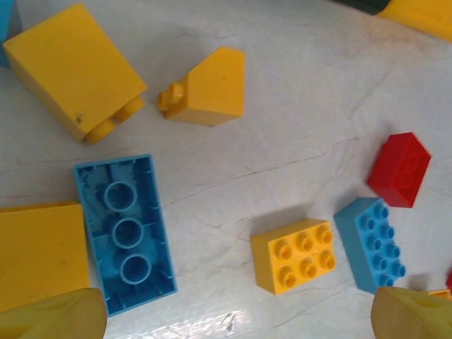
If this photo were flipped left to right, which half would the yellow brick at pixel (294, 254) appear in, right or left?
left
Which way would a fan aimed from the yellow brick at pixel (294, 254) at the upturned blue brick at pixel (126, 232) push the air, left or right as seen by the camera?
left
